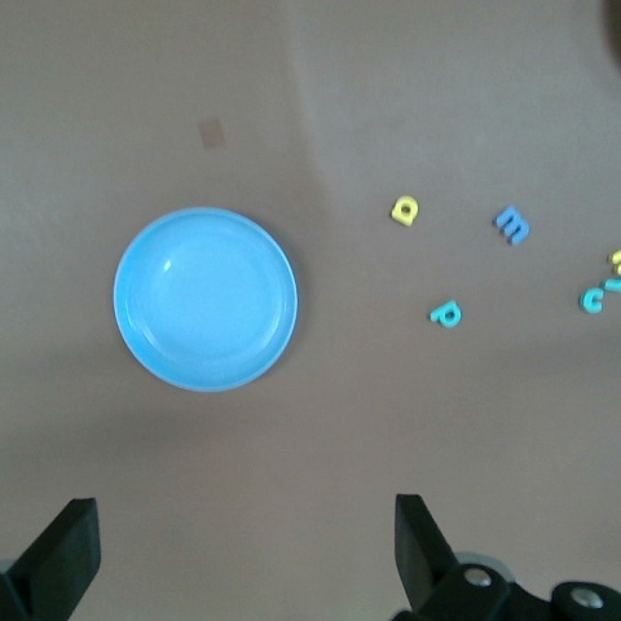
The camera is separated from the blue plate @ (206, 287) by 55.5cm.
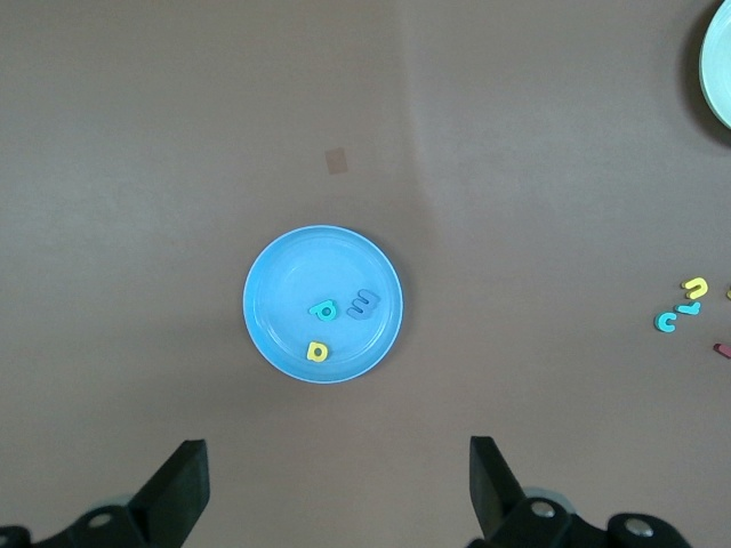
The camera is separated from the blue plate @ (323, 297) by 56.3cm.
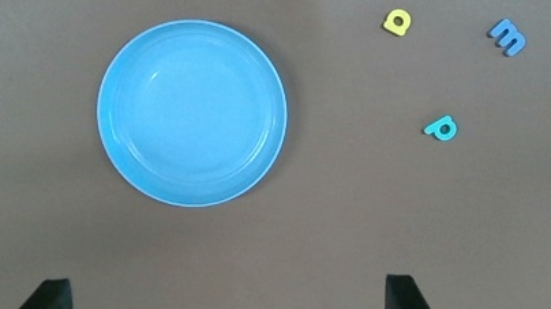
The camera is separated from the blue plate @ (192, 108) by 56.8cm.
